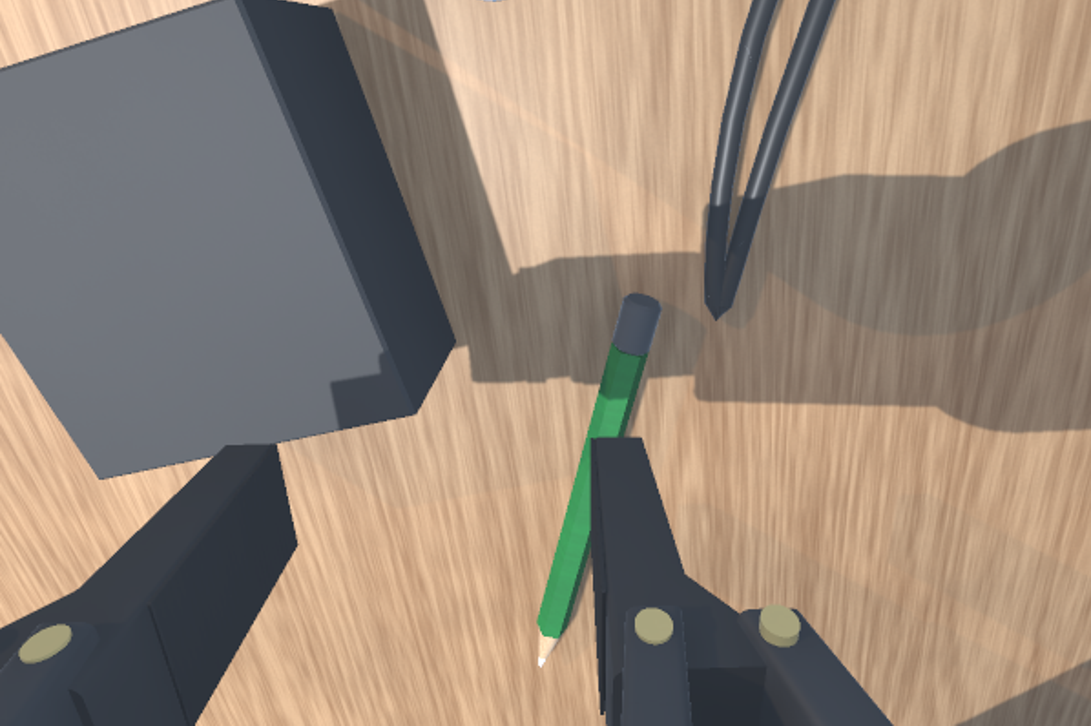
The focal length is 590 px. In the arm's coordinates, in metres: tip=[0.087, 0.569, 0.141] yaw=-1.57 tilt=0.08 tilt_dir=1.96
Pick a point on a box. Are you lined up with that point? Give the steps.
Box: at (208, 239)
Spot straight below the gripper: (493, 356)
Error right in the image ≈ -0.048 m
Error up in the image ≈ 0.045 m
Image right, in the arm's axes = (cos(yaw), sin(yaw)) = (cos(-1.57), sin(-1.57)) = (0.001, -1.000)
Image up, in the arm's axes = (-sin(yaw), cos(yaw)) = (1.000, 0.001)
Move = error right × image right + error up × image up = -0.048 × (0.001, -1.000) + 0.045 × (1.000, 0.001) = (0.045, 0.048) m
New position = tip + move = (0.087, 0.569) + (0.045, 0.048) = (0.132, 0.617) m
Length of the move = √(0.045² + 0.048²) = 0.066 m
Lined up (within 0.02 m)? 0.066 ≥ 0.02, so no
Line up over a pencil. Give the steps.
Pencil: at (601, 424)
Spot straight below the gripper: (493, 356)
Error right in the image ≈ 0.030 m
Error up in the image ≈ -0.015 m
Image right, in the arm's axes = (cos(yaw), sin(yaw)) = (cos(-1.57), sin(-1.57)) = (0.001, -1.000)
Image up, in the arm's axes = (-sin(yaw), cos(yaw)) = (1.000, 0.001)
Move = error right × image right + error up × image up = 0.030 × (0.001, -1.000) + (-0.015) × (1.000, 0.001) = (-0.015, -0.030) m
New position = tip + move = (0.087, 0.569) + (-0.015, -0.030) = (0.072, 0.539) m
Length of the move = √((-0.015)² + (-0.030)²) = 0.034 m
Lined up to begin with (within 0.02 m)? 0.034 ≥ 0.02, so no
